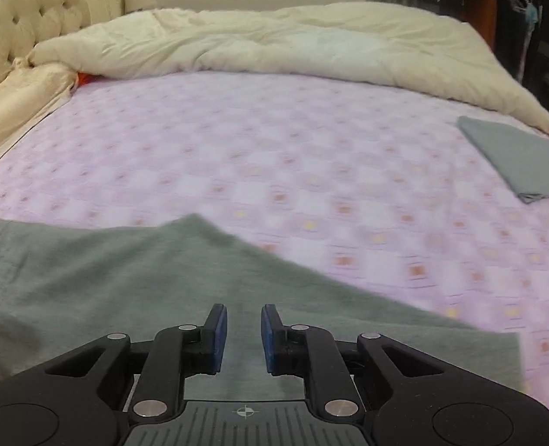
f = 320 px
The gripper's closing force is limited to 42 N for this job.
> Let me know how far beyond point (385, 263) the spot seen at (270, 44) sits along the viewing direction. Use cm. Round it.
51
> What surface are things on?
They are on a bed-like surface with a pale, pink-and-purple patterned sheet.
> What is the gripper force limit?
42 N
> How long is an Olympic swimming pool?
An Olympic swimming pool is 50 metres long.
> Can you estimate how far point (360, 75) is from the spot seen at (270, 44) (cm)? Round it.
27
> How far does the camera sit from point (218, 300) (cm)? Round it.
26
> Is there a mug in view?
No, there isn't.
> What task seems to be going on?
Handling or folding grey-green cloth
